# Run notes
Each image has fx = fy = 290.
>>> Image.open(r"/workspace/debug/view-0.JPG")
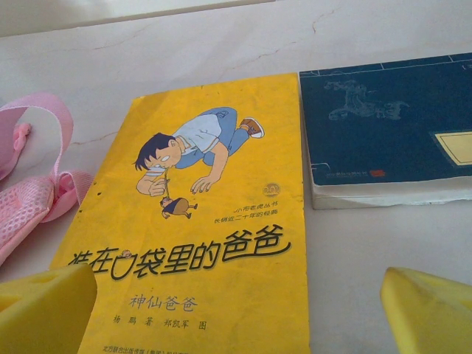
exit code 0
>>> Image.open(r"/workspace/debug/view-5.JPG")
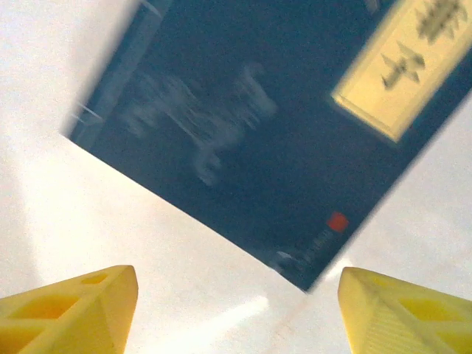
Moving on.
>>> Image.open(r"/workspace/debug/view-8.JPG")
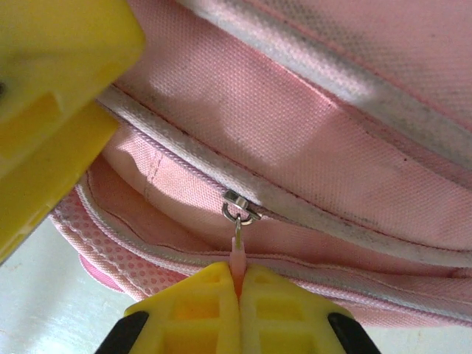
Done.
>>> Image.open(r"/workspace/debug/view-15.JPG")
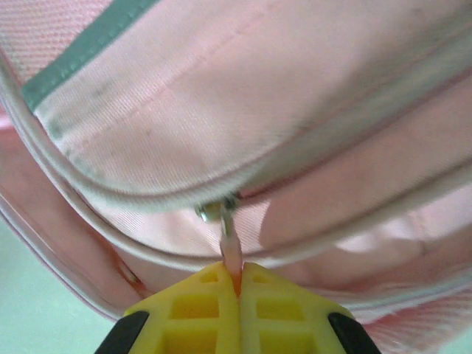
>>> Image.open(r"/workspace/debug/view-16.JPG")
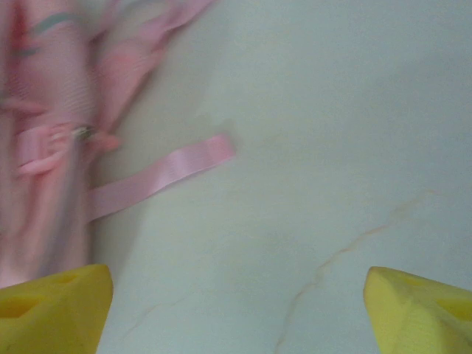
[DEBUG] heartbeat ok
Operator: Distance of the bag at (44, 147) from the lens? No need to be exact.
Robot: About 8 in
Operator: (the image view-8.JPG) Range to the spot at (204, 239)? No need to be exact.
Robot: About 5 in
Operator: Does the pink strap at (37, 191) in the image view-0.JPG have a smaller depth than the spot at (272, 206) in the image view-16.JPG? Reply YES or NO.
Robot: YES
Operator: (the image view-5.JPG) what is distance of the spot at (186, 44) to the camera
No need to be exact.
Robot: About 4 in
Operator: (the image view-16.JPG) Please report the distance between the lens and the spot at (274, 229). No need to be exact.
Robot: About 9 in
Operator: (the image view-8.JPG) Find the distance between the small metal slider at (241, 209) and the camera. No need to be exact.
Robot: About 4 in
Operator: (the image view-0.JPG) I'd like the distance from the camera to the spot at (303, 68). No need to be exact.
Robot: About 10 in
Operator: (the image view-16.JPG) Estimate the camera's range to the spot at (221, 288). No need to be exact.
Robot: About 9 in
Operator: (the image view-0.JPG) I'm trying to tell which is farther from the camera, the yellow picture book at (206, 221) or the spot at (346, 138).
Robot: The spot at (346, 138)
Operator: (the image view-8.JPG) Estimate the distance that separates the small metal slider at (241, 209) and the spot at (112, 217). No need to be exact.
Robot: About 2 in
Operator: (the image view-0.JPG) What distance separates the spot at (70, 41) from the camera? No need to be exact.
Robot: About 16 in
